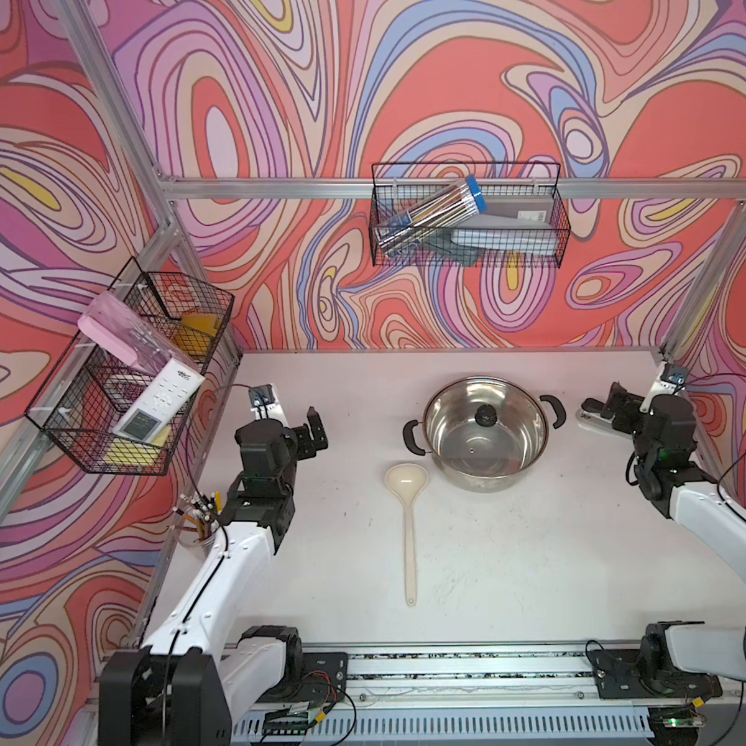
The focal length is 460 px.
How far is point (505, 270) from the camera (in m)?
1.095
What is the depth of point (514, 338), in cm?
124.3
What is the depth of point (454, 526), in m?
0.918
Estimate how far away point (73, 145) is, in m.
0.713
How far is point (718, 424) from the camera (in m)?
1.066
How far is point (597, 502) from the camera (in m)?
0.947
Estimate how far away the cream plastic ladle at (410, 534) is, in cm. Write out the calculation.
Real size ≈ 26.9 cm
Endpoints: (410, 461), (410, 607)
Size in the image = 607 - 461 = 146 px
Depth = focal length * real size / size in the image = 460 * 26.9 / 146 = 84.8 cm
